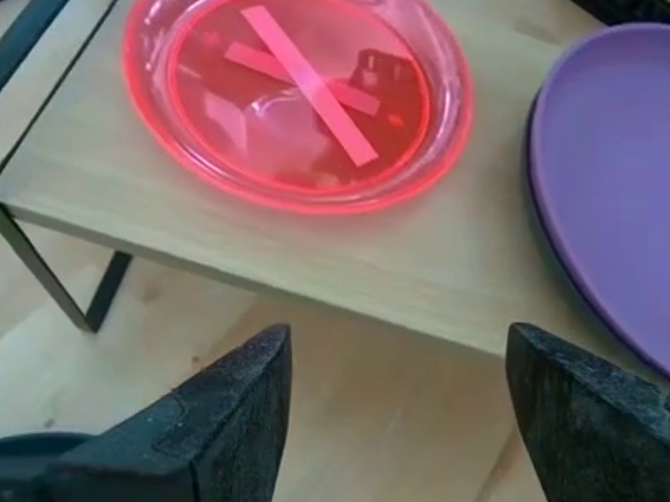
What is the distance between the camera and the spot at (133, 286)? Around 0.349 metres.
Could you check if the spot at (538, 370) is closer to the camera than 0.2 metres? yep
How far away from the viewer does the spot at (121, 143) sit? Somewhere near 0.227 metres.
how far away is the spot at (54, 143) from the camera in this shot 0.221 metres from the camera.
